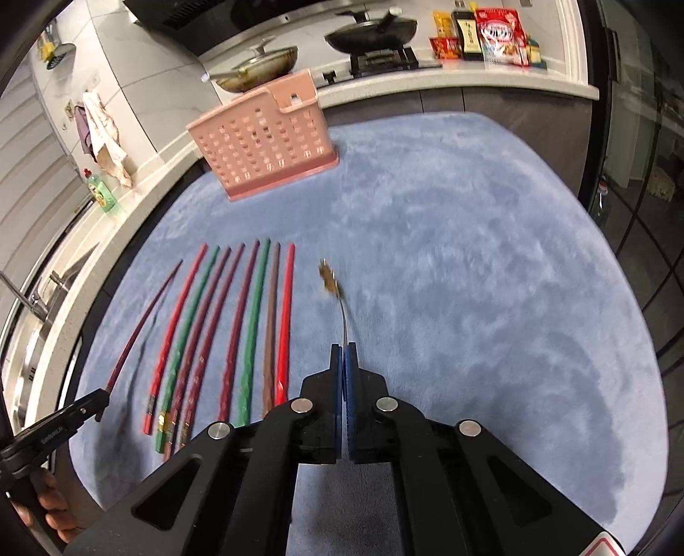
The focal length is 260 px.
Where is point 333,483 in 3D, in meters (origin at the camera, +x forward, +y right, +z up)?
(0.124, -0.006, -0.114)

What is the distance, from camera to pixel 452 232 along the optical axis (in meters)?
0.21

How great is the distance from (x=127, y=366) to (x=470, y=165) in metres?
0.48

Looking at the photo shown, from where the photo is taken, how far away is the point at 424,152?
0.32 metres

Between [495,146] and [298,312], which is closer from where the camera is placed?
[298,312]

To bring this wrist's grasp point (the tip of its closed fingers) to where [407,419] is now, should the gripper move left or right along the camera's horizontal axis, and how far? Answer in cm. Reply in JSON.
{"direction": "right", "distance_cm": 1.8}

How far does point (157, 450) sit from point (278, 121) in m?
0.39

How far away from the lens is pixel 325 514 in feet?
0.36

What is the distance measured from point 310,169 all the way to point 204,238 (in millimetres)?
179

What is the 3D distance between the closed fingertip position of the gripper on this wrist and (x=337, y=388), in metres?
0.04

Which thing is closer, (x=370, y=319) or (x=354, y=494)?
(x=354, y=494)

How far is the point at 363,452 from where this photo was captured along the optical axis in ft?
0.21

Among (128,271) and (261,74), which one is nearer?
(128,271)

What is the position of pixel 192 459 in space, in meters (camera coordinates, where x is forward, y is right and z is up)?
(0.051, -0.040, -0.045)

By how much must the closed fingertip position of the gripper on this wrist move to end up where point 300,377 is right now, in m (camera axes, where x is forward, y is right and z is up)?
(0.043, -0.031, -0.025)

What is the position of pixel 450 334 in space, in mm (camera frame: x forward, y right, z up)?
(161, 69, -30)

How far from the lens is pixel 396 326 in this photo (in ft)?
0.58

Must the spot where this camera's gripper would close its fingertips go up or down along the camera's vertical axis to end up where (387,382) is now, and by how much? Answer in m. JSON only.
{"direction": "down", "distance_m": 0.022}

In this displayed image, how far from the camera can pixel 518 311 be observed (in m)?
0.15

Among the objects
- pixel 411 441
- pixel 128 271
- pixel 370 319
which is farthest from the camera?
pixel 128 271

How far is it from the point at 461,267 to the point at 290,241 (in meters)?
0.17

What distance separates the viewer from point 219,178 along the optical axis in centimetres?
35.0

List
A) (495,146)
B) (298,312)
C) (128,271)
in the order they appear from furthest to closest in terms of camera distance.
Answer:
(128,271) → (495,146) → (298,312)

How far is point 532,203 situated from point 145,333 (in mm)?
447

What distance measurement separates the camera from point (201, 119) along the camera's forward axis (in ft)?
0.86

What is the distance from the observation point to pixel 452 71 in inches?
18.32

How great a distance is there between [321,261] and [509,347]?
0.549ft
